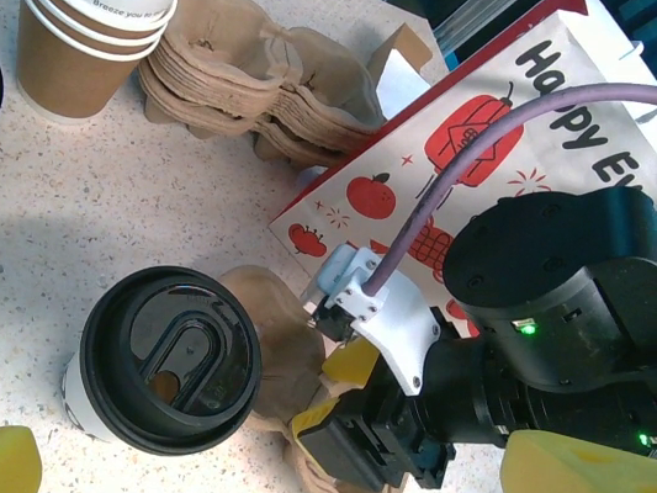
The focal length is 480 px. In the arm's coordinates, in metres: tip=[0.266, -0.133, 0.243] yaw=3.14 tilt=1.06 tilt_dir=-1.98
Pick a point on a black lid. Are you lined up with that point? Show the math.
Black lid: pixel (170, 345)
Spot straight below the gripper: (30, 488)
Offset right in the image ≈ 0.025 m
Offset up in the image ≈ 0.056 m
Image right, in the arm's axes = (cos(yaw), sin(yaw)) = (cos(3.14), sin(3.14)) = (-1.000, 0.002)
Image up, in the arm's axes = (-sin(yaw), cos(yaw)) = (-0.002, -1.000)
Move = offset right × image right + offset up × image up = 0.025 × (-1.000, 0.002) + 0.056 × (-0.002, -1.000) = (-0.025, -0.056) m
Goal = tip + move = (0.266, -0.133) + (-0.025, -0.056) = (0.241, -0.189) m
Distance to move = √((-0.025)² + (-0.056)²) = 0.061 m
Lined up (within 0.02 m)? 0.061 ≥ 0.02, so no
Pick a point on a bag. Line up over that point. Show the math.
Bag: pixel (584, 148)
Spot straight below the gripper: (30, 488)
Offset right in the image ≈ 0.206 m
Offset up in the image ≈ 0.171 m
Image right, in the arm's axes = (cos(yaw), sin(yaw)) = (cos(3.14), sin(3.14)) = (-1.000, 0.002)
Image up, in the arm's axes = (-sin(yaw), cos(yaw)) = (-0.002, -1.000)
Move = offset right × image right + offset up × image up = 0.206 × (-1.000, 0.002) + 0.171 × (-0.002, -1.000) = (-0.206, -0.171) m
Goal = tip + move = (0.266, -0.133) + (-0.206, -0.171) = (0.060, -0.304) m
Distance to move = √((-0.206)² + (-0.171)²) = 0.268 m
Lined up to begin with (within 0.02 m)? 0.268 ≥ 0.02, so no
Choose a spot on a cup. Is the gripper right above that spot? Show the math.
Cup: pixel (69, 79)
Spot straight below the gripper: (30, 488)
Offset right in the image ≈ -0.037 m, ignoring height (the point only appears right of the landing spot because of the viewpoint)
Offset up in the image ≈ 0.238 m
Image right, in the arm's axes = (cos(yaw), sin(yaw)) = (cos(3.14), sin(3.14)) = (-1.000, 0.002)
Image up, in the arm's axes = (-sin(yaw), cos(yaw)) = (-0.002, -1.000)
Move = offset right × image right + offset up × image up = -0.037 × (-1.000, 0.002) + 0.238 × (-0.002, -1.000) = (0.037, -0.238) m
Goal = tip + move = (0.266, -0.133) + (0.037, -0.238) = (0.303, -0.371) m
Distance to move = √(0.037² + (-0.238)²) = 0.241 m
Lined up (within 0.02 m)? 0.241 ≥ 0.02, so no
